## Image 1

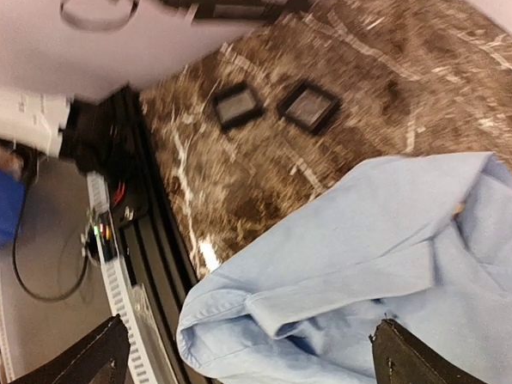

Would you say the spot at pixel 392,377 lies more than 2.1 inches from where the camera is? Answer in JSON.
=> {"result": true}
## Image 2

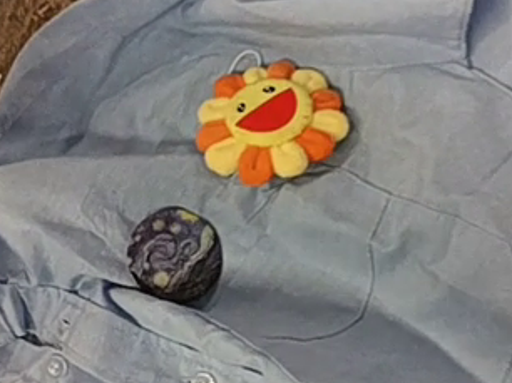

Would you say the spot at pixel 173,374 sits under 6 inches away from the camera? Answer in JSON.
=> {"result": false}
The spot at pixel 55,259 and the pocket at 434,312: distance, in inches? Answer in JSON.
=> {"result_in": 6.8}
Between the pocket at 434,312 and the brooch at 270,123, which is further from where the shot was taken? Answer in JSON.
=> {"result": "brooch"}
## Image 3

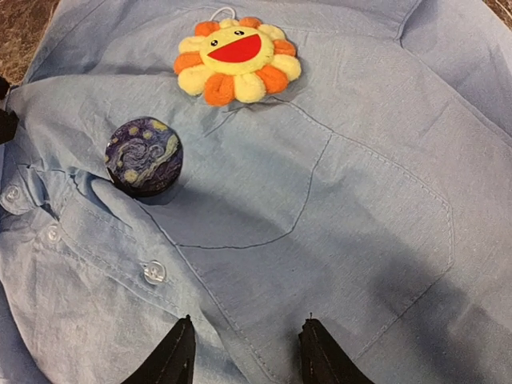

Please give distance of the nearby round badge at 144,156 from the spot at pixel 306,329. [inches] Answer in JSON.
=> {"result_in": 4.6}
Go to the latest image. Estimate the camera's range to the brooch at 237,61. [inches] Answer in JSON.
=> {"result_in": 5.1}
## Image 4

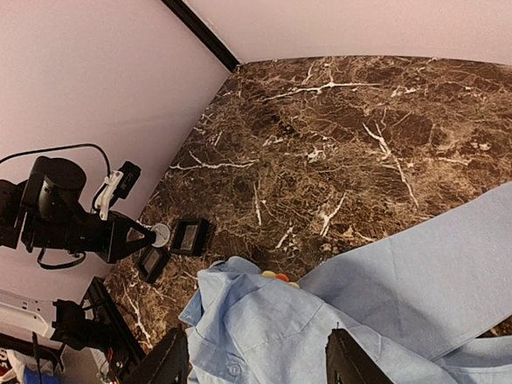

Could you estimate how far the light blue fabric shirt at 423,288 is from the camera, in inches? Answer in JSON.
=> {"result_in": 11.3}
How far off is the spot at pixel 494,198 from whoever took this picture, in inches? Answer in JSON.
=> {"result_in": 10.8}
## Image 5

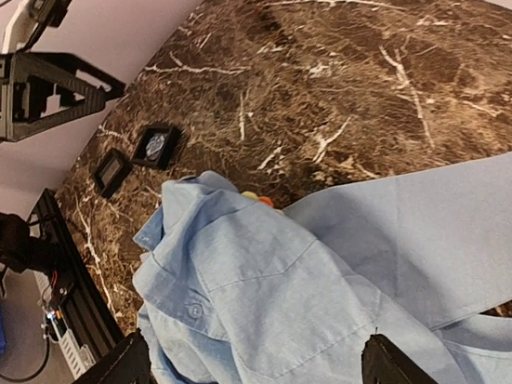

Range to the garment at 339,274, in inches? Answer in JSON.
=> {"result_in": 8.7}
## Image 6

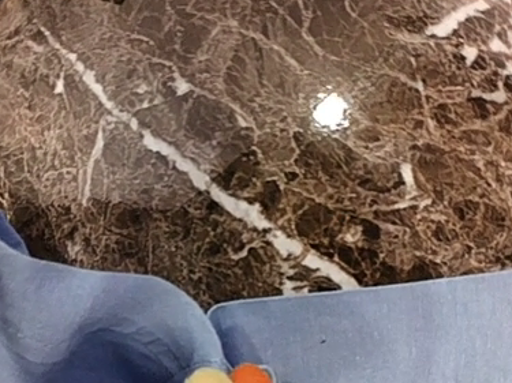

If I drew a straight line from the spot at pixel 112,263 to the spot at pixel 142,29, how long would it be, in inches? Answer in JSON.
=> {"result_in": 4.1}
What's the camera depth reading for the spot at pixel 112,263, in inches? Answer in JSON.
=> {"result_in": 7.0}
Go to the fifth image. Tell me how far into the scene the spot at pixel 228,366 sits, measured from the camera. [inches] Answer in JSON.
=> {"result_in": 9.3}
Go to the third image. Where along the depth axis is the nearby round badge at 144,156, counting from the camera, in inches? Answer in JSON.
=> {"result_in": 5.6}
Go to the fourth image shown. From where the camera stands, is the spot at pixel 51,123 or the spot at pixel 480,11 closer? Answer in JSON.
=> {"result": "spot at pixel 480,11"}
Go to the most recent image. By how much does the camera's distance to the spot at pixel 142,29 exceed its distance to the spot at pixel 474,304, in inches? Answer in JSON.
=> {"result_in": 2.8}
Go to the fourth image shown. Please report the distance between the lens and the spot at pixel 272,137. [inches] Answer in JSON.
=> {"result_in": 21.9}
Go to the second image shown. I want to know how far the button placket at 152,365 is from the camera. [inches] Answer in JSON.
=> {"result_in": 9.3}
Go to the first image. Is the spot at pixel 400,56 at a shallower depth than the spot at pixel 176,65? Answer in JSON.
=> {"result": true}
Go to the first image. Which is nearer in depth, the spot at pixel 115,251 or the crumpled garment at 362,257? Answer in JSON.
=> {"result": "crumpled garment at 362,257"}
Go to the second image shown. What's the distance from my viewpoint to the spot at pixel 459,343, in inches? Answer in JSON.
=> {"result_in": 7.5}
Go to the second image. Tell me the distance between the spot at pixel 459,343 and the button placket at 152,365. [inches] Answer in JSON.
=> {"result_in": 5.0}
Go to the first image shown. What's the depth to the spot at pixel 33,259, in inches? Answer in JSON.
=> {"result_in": 17.7}
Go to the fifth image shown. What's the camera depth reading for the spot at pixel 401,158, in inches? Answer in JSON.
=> {"result_in": 12.5}
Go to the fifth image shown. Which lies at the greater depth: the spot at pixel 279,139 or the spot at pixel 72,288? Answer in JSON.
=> {"result": "spot at pixel 72,288"}
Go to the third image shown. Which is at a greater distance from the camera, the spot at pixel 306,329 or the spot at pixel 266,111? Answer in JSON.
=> {"result": "spot at pixel 266,111"}
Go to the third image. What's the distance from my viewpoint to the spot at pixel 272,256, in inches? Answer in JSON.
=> {"result_in": 5.1}
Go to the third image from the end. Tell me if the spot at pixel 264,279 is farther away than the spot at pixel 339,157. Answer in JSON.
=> {"result": false}
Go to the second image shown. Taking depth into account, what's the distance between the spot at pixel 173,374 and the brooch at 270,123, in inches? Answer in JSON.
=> {"result_in": 4.6}
